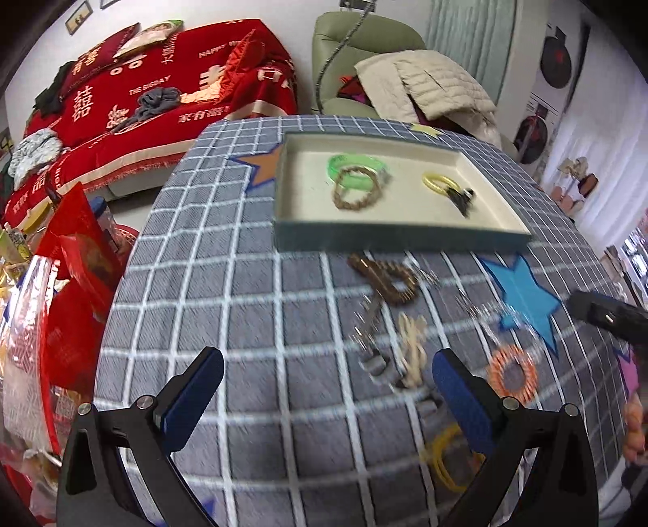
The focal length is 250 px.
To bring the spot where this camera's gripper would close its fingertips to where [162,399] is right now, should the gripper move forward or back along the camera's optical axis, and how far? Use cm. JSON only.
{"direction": "back", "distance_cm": 6.7}

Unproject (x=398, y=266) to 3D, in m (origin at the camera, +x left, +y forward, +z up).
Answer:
(-0.061, 0.208, 0.009)

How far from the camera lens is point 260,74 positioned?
0.690 meters

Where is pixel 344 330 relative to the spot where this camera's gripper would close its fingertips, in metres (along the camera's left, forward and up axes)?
(-0.012, 0.040, -0.002)

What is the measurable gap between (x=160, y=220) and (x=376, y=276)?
0.771 feet

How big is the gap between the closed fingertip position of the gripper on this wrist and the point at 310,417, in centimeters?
4.9

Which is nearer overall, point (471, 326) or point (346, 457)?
point (346, 457)

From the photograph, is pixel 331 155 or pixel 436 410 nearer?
pixel 436 410

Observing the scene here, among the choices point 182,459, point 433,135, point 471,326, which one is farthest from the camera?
point 433,135

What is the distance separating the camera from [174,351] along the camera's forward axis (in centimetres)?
14.7

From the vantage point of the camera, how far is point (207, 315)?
0.551 feet

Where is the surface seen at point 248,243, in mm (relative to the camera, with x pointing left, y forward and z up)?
(70, 214, 30)

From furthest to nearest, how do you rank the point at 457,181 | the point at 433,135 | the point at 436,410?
the point at 433,135, the point at 457,181, the point at 436,410

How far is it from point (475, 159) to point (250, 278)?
507mm

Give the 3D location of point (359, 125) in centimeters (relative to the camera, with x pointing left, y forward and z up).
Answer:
(-6.7, 44.4, 31.3)

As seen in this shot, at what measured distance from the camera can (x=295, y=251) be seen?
0.687 feet

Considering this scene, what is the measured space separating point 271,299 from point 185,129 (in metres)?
1.043

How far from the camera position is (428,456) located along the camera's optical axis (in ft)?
0.383

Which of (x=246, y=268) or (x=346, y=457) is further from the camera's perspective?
(x=246, y=268)

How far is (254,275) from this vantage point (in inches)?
7.63

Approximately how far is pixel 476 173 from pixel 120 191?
1.465 metres

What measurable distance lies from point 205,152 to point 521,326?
0.472m

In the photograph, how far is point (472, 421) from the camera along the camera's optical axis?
6.4 cm

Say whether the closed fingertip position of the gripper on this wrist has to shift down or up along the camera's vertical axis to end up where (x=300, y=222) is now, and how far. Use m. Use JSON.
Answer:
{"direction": "up", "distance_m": 0.076}

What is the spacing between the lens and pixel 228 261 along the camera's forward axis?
0.656ft

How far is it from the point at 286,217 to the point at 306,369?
0.473ft

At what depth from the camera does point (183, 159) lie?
309 mm
